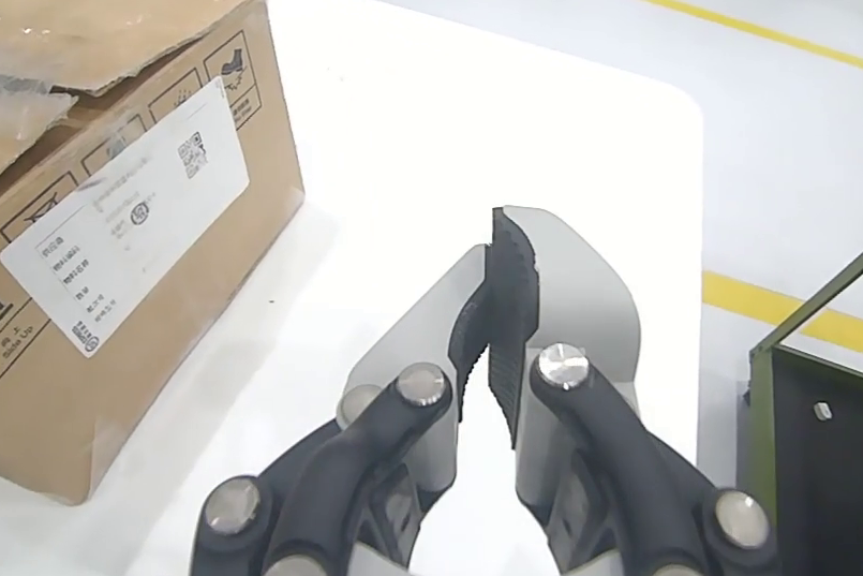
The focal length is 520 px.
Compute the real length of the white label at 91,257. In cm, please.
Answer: around 12.3 centimeters
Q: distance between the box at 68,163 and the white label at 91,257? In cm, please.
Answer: around 4.5 centimeters
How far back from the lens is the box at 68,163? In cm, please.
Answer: around 19.1 centimeters
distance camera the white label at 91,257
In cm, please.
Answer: around 21.5 centimeters
